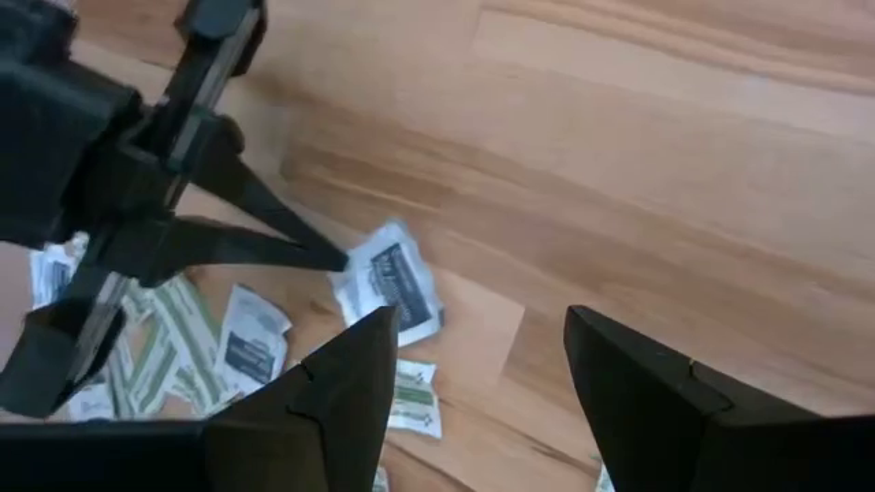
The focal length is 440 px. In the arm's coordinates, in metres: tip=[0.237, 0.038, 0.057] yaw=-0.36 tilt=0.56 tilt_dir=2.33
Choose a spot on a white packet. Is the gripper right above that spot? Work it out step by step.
White packet: pixel (387, 279)
Spot straight below the gripper: (561, 276)
Gap right in the image ≈ -0.078 m
Gap up in the image ≈ -0.008 m
Image right, in the arm's axes = (cos(yaw), sin(yaw)) = (cos(-0.36), sin(-0.36)) = (0.936, -0.352)
Image up, in the arm's axes = (-sin(yaw), cos(yaw)) = (0.352, 0.936)
Move = gap right × image right + gap up × image up = -0.078 × (0.936, -0.352) + (-0.008) × (0.352, 0.936) = (-0.076, 0.020) m
Goal = tip + move = (0.237, 0.038) + (-0.076, 0.020) = (0.161, 0.058) m
Length of the move = √((-0.076)² + 0.020²) = 0.079 m
Lined up (within 0.02 m)? 0.079 ≥ 0.02, so no
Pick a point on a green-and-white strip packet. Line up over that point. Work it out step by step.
Green-and-white strip packet: pixel (414, 416)
Spot straight below the gripper: (561, 276)
Gap right in the image ≈ -0.063 m
Gap up in the image ≈ -0.071 m
Image right, in the arm's axes = (cos(yaw), sin(yaw)) = (cos(-0.36), sin(-0.36)) = (0.936, -0.352)
Image up, in the arm's axes = (-sin(yaw), cos(yaw)) = (0.352, 0.936)
Move = gap right × image right + gap up × image up = -0.063 × (0.936, -0.352) + (-0.071) × (0.352, 0.936) = (-0.084, -0.044) m
Goal = tip + move = (0.237, 0.038) + (-0.084, -0.044) = (0.153, -0.006) m
Length of the move = √((-0.084)² + (-0.044)²) = 0.095 m
Lined up before moving (within 0.02 m)? 0.095 ≥ 0.02, so no
